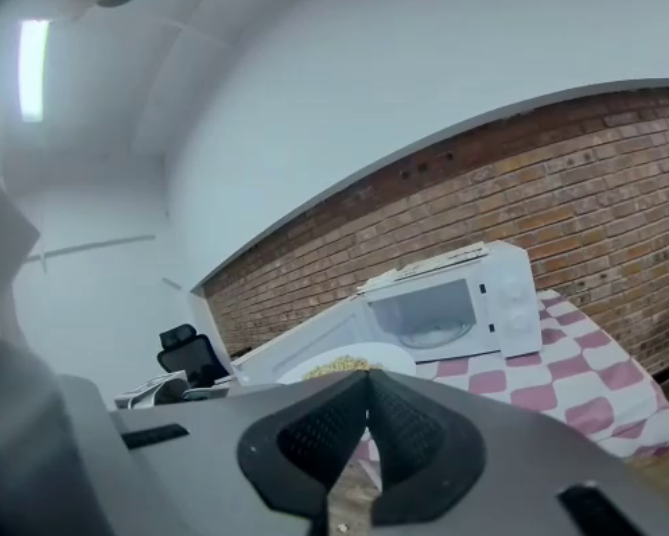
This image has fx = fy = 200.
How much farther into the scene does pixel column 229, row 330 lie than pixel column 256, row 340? 1.0 ft.
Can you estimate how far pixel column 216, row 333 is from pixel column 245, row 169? 6.2 ft.
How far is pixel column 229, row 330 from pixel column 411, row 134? 7.4 ft.
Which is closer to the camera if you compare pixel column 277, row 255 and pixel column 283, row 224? Pixel column 283, row 224.
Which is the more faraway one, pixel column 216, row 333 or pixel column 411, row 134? Pixel column 216, row 333.
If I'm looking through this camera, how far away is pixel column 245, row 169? 3.8 ft.
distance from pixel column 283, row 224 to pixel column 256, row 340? 3.7 ft.
